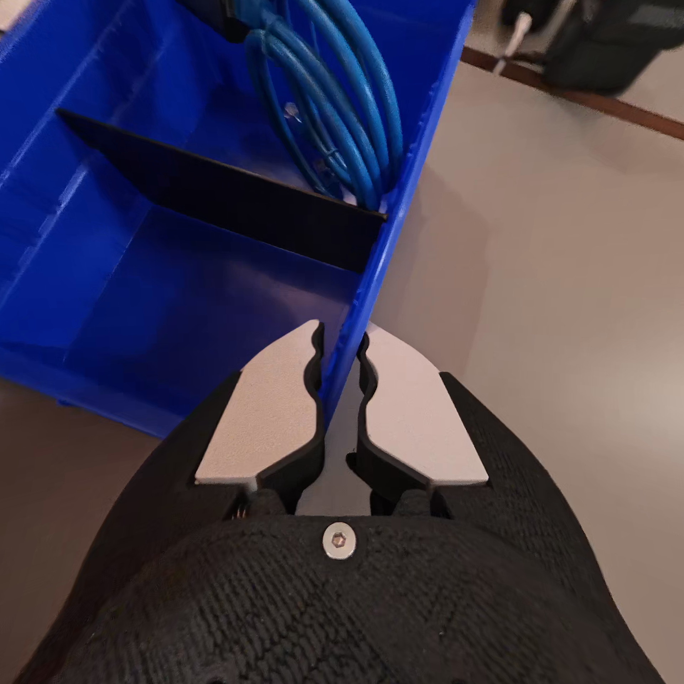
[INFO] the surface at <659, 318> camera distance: 8.8 inches
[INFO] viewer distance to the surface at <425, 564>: 1.9 inches
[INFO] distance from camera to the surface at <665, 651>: 7.0 inches
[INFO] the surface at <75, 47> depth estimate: 6.4 inches
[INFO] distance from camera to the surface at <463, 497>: 2.4 inches
